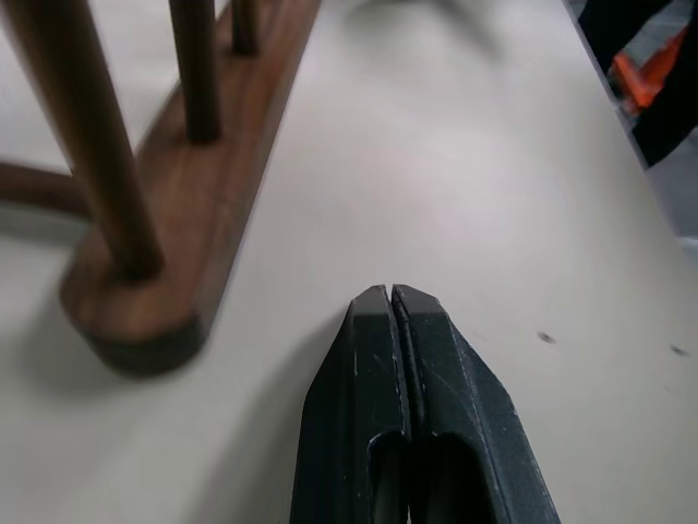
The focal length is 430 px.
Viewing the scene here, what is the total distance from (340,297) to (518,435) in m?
0.06

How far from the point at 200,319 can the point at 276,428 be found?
1.05 inches

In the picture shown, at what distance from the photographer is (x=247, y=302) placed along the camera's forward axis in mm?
100

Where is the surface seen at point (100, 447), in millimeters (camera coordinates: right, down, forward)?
(-46, 34, 79)

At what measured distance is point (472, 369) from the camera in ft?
0.22

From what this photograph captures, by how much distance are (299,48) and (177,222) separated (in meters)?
0.10

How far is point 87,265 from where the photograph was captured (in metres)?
0.08

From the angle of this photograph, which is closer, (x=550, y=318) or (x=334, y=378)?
(x=334, y=378)

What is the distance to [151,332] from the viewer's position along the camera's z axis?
0.08 metres

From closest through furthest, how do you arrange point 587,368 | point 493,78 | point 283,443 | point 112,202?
point 112,202, point 283,443, point 587,368, point 493,78

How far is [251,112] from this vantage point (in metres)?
0.11

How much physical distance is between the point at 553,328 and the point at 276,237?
0.08 m

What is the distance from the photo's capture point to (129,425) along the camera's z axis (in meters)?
0.08

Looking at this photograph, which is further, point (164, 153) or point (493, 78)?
point (493, 78)

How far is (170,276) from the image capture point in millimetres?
81

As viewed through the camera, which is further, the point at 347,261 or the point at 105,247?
the point at 347,261

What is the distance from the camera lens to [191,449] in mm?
81

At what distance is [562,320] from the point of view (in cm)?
11.4

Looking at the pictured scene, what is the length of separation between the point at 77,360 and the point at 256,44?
0.326 feet

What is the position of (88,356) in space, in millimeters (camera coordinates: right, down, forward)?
(-54, 19, 87)

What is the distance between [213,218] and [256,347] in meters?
0.03

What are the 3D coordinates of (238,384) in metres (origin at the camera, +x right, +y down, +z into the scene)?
(-0.023, 0.025, 0.090)

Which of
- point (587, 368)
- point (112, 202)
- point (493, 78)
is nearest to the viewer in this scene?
point (112, 202)
